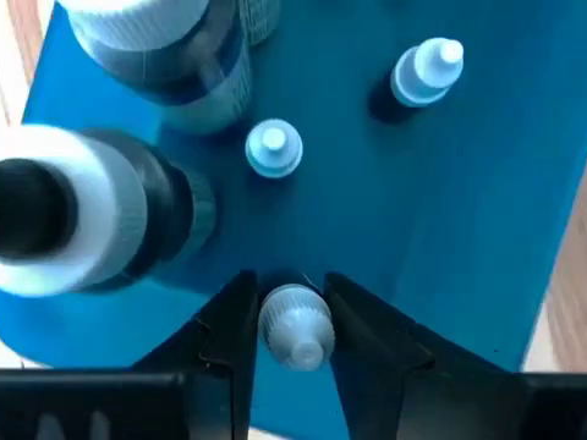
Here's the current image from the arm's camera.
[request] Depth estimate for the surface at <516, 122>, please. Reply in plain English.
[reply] It's roughly 157 millimetres from the lens.
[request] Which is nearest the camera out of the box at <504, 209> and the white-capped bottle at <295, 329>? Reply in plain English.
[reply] Pretty sure it's the white-capped bottle.
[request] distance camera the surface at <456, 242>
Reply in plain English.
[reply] Its depth is about 157 millimetres.
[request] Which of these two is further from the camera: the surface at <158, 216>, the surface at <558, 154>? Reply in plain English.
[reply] Probably the surface at <558, 154>.
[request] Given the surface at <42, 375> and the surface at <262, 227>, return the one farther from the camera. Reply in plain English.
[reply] The surface at <262, 227> is the farther one.
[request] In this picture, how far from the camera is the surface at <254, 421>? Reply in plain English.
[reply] It's roughly 153 millimetres from the lens.
